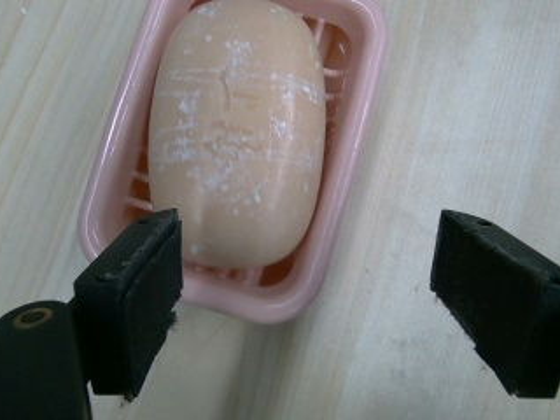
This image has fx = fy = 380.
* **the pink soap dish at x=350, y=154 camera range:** 13 cm
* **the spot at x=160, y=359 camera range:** 15 cm
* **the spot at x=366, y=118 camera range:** 13 cm
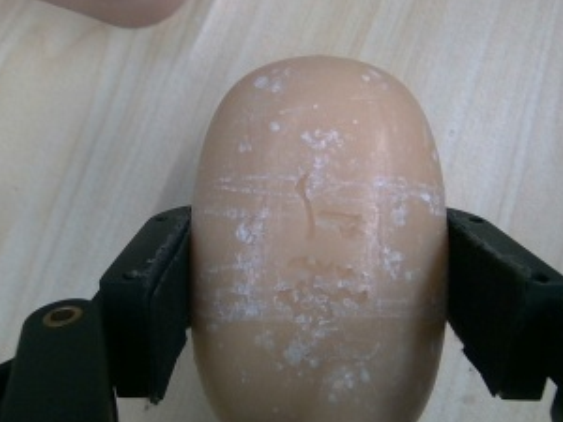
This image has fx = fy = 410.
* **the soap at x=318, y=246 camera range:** 7 cm
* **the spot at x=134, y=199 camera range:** 14 cm
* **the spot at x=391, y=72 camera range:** 14 cm
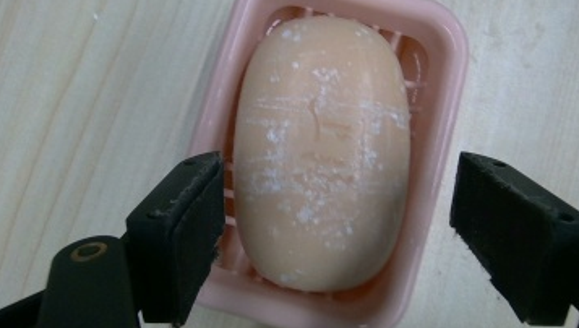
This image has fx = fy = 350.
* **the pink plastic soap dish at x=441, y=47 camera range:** 12 cm
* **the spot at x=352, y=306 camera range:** 12 cm
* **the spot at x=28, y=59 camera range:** 16 cm
